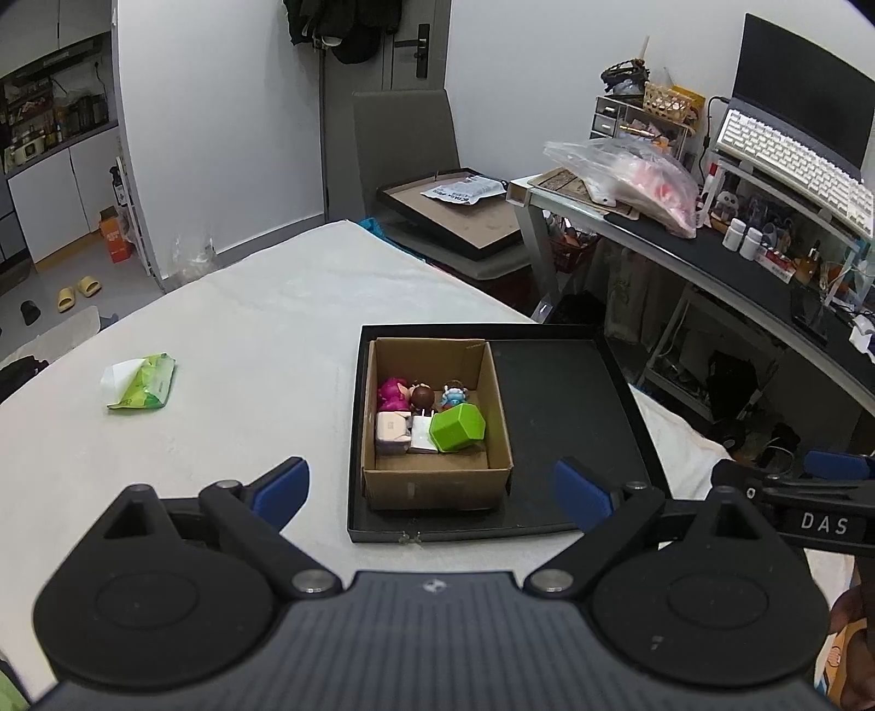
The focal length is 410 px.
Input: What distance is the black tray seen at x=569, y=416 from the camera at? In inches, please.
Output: About 21 inches
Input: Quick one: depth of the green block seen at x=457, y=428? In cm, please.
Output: About 45 centimetres
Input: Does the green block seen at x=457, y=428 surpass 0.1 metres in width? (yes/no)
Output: No
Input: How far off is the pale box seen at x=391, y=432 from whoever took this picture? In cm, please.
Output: About 45 centimetres
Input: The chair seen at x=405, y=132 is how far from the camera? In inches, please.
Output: About 39 inches
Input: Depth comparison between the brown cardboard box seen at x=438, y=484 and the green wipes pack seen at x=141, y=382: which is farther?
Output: The green wipes pack
